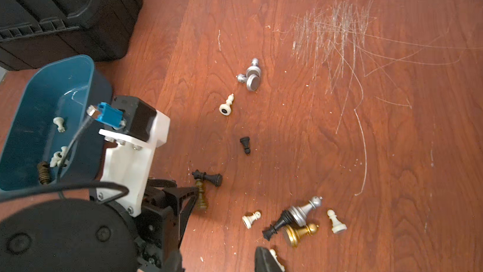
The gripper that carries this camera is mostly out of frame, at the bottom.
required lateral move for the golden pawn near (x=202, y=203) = left
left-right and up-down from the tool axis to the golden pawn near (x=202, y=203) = left by 1 inch, then down by 4 inches
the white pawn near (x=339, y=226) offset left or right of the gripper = right by 5 inches
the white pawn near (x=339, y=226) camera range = 9 inches
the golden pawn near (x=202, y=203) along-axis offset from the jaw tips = 6 inches
